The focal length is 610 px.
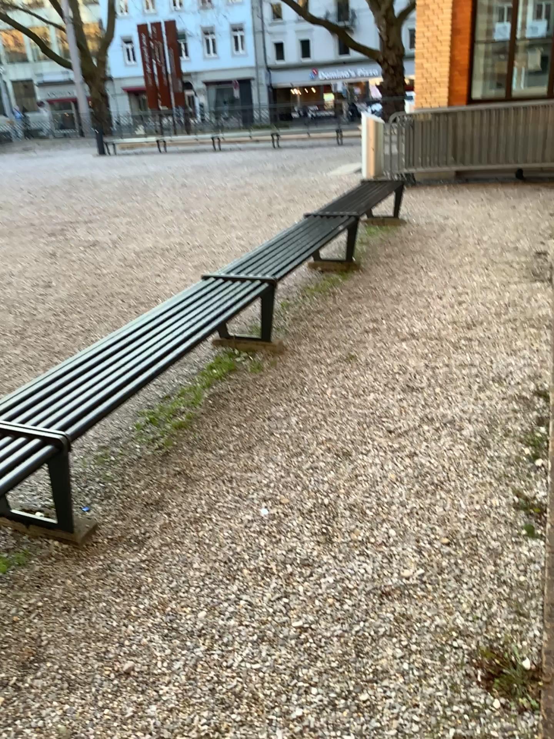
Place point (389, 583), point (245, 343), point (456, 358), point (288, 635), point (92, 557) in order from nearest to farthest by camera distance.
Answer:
point (288, 635) → point (389, 583) → point (92, 557) → point (456, 358) → point (245, 343)

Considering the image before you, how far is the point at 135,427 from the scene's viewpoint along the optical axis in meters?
3.19

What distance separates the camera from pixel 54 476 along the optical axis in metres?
2.31

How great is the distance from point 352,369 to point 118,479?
154cm

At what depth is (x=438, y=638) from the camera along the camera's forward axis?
1872 millimetres

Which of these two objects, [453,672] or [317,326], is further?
[317,326]

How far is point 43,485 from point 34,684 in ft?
3.44

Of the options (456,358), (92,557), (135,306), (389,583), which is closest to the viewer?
(389,583)

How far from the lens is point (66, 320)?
4.73 m

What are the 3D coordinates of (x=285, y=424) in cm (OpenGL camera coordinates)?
(5, -32, -312)

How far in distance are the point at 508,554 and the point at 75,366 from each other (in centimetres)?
194

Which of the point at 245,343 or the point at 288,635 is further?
the point at 245,343

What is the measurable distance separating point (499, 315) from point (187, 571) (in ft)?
9.82

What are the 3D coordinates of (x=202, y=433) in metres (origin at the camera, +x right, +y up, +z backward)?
(-0.38, -0.37, -3.12)

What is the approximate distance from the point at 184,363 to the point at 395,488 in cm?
181

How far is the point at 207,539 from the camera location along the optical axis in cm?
236

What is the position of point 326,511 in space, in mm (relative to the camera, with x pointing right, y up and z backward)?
(204, -605, -2467)

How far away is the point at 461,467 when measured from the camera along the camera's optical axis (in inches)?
105

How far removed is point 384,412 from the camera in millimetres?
3145

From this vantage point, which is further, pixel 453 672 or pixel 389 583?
pixel 389 583

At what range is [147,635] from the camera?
1.95 metres

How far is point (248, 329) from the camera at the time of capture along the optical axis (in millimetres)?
4480

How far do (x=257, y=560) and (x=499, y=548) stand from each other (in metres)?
0.88
